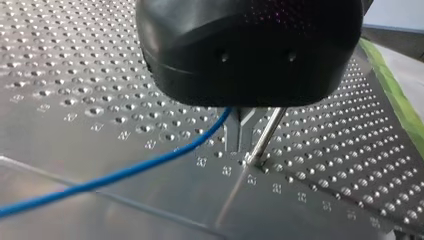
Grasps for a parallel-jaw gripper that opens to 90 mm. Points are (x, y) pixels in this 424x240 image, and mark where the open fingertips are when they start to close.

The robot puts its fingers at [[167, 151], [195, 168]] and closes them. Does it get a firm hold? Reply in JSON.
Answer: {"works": false, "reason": "misses"}

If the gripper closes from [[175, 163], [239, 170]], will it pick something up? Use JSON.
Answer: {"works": false, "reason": "misses"}

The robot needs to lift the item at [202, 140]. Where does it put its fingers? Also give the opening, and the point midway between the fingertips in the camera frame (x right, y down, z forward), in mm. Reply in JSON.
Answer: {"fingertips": [[182, 118], [230, 161]], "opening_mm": 56, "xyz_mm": [-8, 7, 238]}

